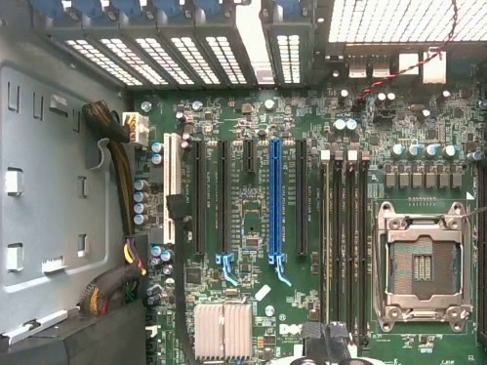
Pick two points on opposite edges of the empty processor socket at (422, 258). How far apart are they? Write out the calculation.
Actual size ≈ 8.5 cm
Edges: (422, 214), (422, 321)
Apparent size = 321 − 214 = 107 px
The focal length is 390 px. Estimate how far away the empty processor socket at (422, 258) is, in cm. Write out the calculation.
Distance = focal length × actual size / apparent size = 390 × 8.5 / 107 = 31.0 cm
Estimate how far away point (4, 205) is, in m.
0.19
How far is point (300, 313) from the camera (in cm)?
30.9
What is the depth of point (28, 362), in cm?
18.2
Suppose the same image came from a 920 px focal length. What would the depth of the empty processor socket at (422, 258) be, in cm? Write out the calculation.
Distance = focal length × actual size / apparent size = 920 × 8.5 / 107 = 73.1 cm
